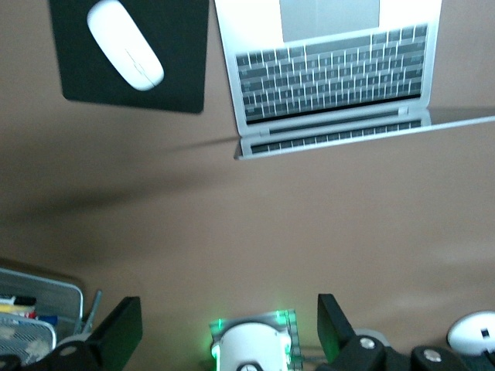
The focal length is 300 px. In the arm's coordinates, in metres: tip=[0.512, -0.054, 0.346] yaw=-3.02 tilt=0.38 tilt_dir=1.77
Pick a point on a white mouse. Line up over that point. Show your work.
White mouse: pixel (114, 30)
Spot straight below the gripper: (235, 130)
Error right in the picture ≈ -0.153 m
Error up in the picture ≈ 0.145 m
Picture right, in the arm's axes = (cos(yaw), sin(yaw)) = (cos(-3.02), sin(-3.02)) = (-0.993, -0.121)
Picture up, in the arm's axes = (-sin(yaw), cos(yaw)) = (0.121, -0.993)
Move = error right × picture right + error up × picture up = -0.153 × (-0.993, -0.121) + 0.145 × (0.121, -0.993) = (0.169, -0.125) m
Goal = tip + move = (0.512, -0.054) + (0.169, -0.125) = (0.681, -0.179) m
Length of the move = √(0.169² + (-0.125)²) = 0.210 m
Lined up already (within 0.02 m)? 0.210 ≥ 0.02, so no
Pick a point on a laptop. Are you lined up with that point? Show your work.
Laptop: pixel (322, 69)
Spot straight below the gripper: (235, 130)
Error right in the picture ≈ 0.129 m
Error up in the picture ≈ 0.088 m
Picture right, in the arm's axes = (cos(yaw), sin(yaw)) = (cos(-3.02), sin(-3.02)) = (-0.993, -0.121)
Picture up, in the arm's axes = (-sin(yaw), cos(yaw)) = (0.121, -0.993)
Move = error right × picture right + error up × picture up = 0.129 × (-0.993, -0.121) + 0.088 × (0.121, -0.993) = (-0.117, -0.103) m
Goal = tip + move = (0.512, -0.054) + (-0.117, -0.103) = (0.395, -0.157) m
Length of the move = √((-0.117)² + (-0.103)²) = 0.156 m
Lined up (within 0.02 m)? 0.156 ≥ 0.02, so no
